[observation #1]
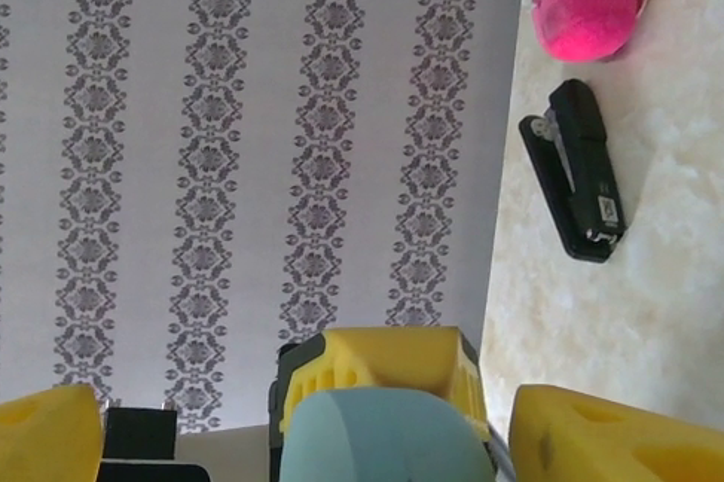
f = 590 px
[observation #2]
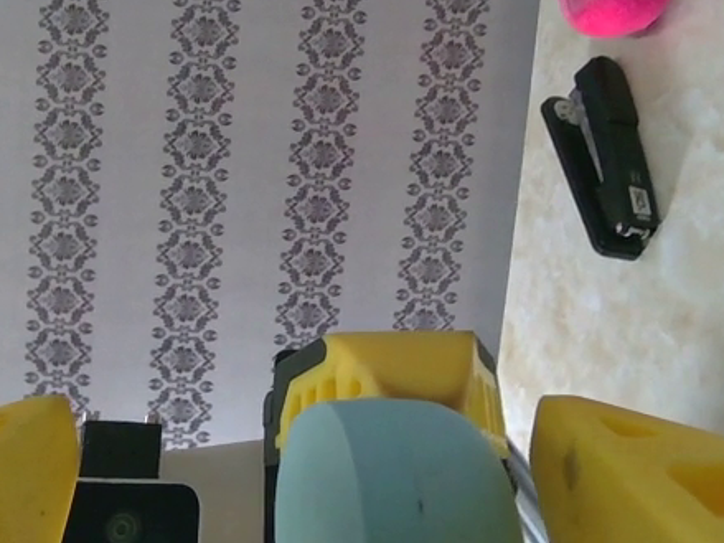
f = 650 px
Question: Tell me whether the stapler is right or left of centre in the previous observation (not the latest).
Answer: Right.

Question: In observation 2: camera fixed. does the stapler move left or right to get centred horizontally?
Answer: Left.

